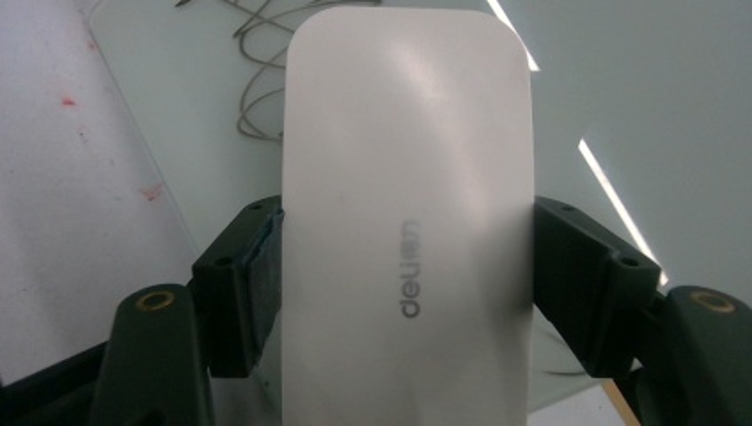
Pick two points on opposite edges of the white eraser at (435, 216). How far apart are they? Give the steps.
Real size ≈ 6.0 cm
Endpoints: (286, 216), (531, 216)
Apparent size = 531 − 286 = 245 px
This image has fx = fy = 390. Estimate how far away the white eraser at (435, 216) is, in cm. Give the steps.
Distance from the camera = focal length × real size ÷ apparent size = 390 × 6.0 ÷ 245 = 9.6 cm
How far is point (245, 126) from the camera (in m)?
0.140
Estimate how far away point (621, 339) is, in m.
0.073
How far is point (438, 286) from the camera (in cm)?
9.2
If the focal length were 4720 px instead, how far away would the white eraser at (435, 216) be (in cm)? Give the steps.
Distance from the camera = focal length × real size ÷ apparent size = 4720 × 6.0 ÷ 245 = 115.6 cm
